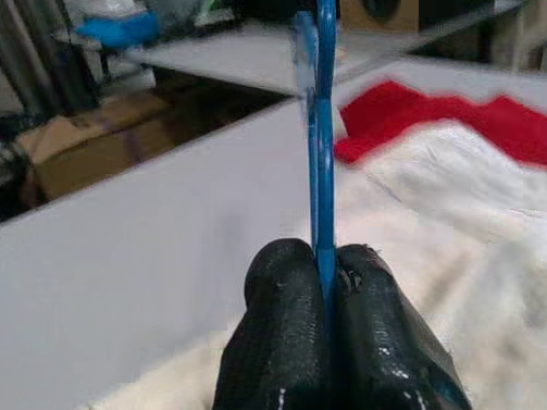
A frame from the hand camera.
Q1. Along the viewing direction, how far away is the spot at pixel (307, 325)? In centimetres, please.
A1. About 6.4 centimetres from the camera.

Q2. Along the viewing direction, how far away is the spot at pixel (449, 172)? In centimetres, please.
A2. About 30.9 centimetres from the camera.

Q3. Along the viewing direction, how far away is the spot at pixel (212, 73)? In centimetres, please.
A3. About 87.7 centimetres from the camera.

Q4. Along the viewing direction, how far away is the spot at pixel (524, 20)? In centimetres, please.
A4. About 100.3 centimetres from the camera.

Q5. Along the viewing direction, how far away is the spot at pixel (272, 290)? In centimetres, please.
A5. About 7.2 centimetres from the camera.

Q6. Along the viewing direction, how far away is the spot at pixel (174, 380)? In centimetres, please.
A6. About 21.7 centimetres from the camera.

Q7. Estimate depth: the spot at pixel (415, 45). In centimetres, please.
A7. Approximately 83.2 centimetres.

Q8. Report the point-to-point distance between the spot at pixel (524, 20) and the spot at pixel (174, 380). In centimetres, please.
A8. I'd say 112.2 centimetres.

